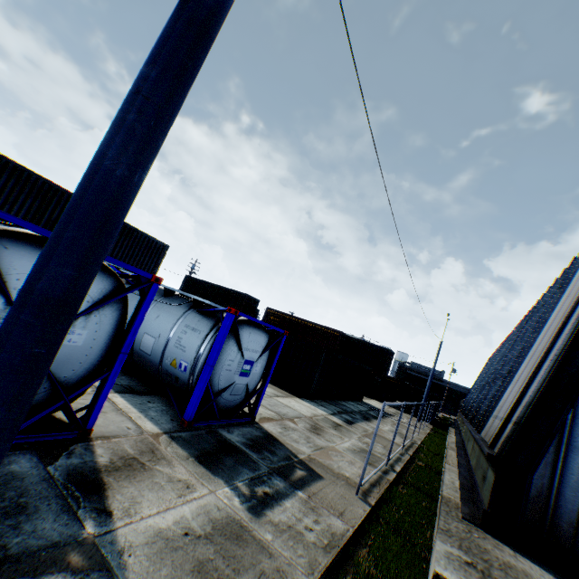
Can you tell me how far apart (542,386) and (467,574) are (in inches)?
169

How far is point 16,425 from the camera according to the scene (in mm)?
1625

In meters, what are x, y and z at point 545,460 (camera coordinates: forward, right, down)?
(6.42, 5.67, 3.80)

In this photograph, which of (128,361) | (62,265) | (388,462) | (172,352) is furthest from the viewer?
(388,462)

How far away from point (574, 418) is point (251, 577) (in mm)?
7421

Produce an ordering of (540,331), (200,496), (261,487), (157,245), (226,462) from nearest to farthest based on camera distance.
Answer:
(200,496) < (261,487) < (226,462) < (540,331) < (157,245)

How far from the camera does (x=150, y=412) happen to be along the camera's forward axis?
693 centimetres

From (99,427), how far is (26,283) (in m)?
5.15

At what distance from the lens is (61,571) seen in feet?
9.06

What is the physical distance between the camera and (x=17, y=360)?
1.55 m

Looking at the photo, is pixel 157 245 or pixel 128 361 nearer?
pixel 128 361

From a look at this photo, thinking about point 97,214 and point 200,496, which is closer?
point 97,214

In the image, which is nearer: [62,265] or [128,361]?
[62,265]

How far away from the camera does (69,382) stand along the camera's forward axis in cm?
472

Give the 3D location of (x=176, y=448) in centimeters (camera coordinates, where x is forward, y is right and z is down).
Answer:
(579, -225, 317)

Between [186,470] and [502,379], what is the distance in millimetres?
14745

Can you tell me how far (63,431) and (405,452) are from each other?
13.0m

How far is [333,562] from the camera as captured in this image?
4473 mm

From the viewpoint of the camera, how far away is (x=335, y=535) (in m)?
4.95

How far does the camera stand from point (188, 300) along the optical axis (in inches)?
355

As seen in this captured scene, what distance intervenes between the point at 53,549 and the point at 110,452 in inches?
78.8

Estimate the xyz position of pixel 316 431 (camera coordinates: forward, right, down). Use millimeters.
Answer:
(10812, 997, 5288)

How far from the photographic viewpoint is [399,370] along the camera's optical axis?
71.1 meters
